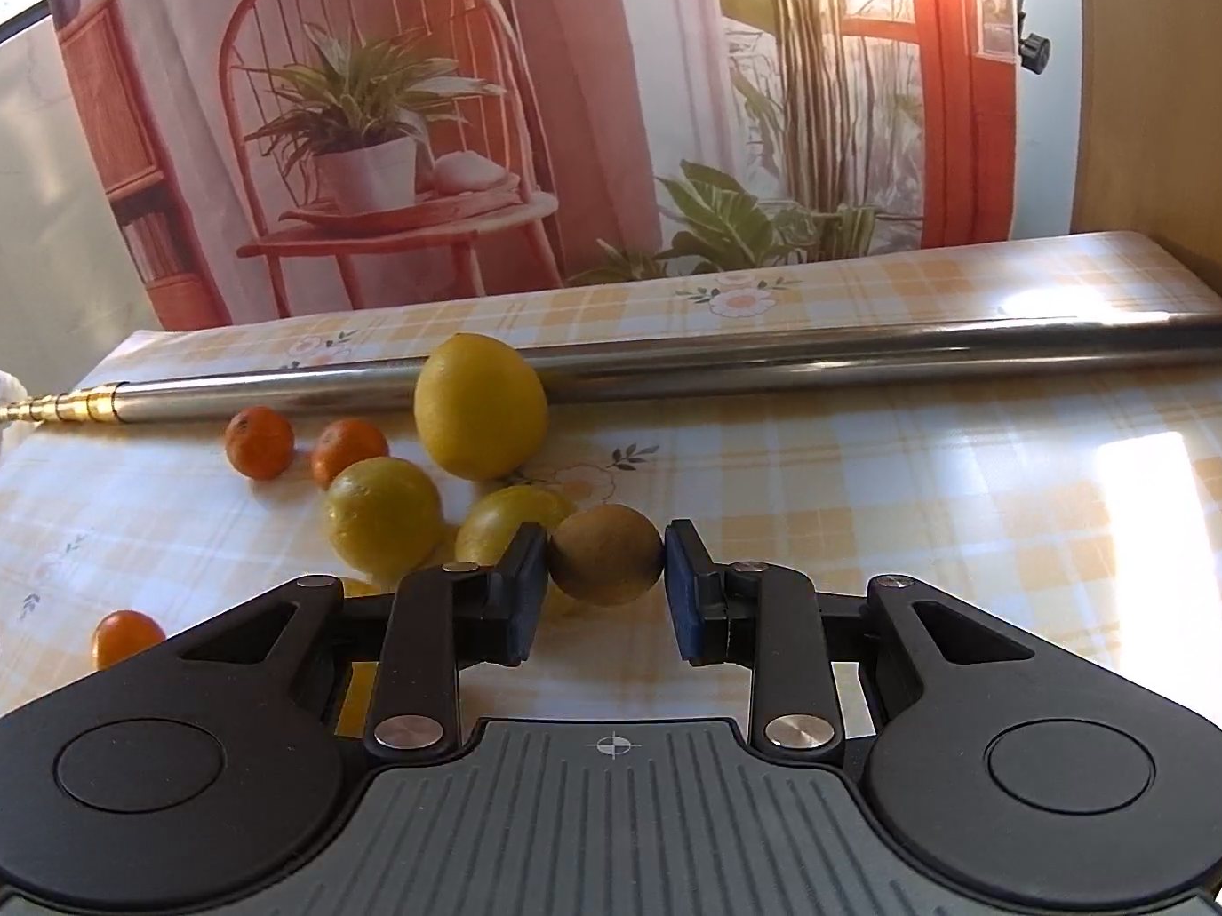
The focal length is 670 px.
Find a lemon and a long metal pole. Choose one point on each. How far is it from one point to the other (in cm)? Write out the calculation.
Lemon: at (481, 404), depth: about 25.8 cm
Long metal pole: at (836, 356), depth: about 27.7 cm
Difference in the image plane: about 15.0 cm
Depth difference = 27.7 - 25.8 = 1.9 cm
Distance = sqrt(difference in the image plane^2 + depth difference^2) = sqrt(15.0^2 + 1.9^2) = 15.1 cm
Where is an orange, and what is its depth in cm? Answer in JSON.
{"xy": [352, 441], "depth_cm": 27.8}
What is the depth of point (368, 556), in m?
0.23
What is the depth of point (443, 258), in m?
0.76
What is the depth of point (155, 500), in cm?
30.8
